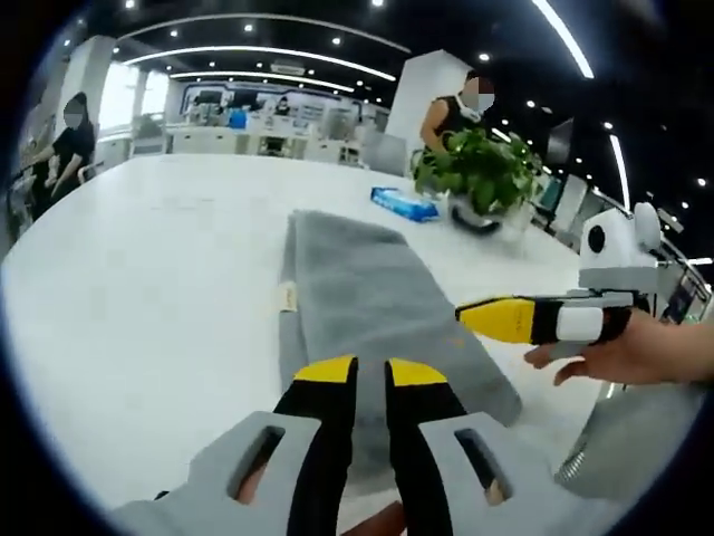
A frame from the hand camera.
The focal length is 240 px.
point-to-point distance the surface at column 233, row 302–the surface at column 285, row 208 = 10.8 inches.
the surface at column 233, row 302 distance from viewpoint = 7.9 inches.
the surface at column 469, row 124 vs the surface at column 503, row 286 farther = The surface at column 469, row 124.
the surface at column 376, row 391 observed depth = 5.8 inches.
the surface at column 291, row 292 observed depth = 9.2 inches.
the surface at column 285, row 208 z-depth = 17.0 inches.
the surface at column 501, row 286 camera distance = 14.8 inches.
